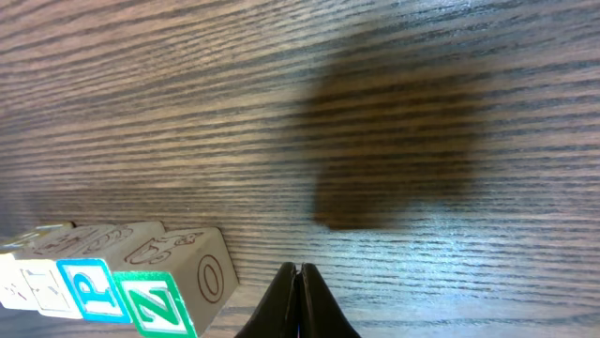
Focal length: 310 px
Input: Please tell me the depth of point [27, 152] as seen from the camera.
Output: Roughly 15.3cm
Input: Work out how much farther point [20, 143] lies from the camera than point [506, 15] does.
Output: Roughly 7.7cm
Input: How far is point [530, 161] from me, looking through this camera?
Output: Roughly 8.3cm
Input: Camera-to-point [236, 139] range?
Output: Roughly 11.1cm
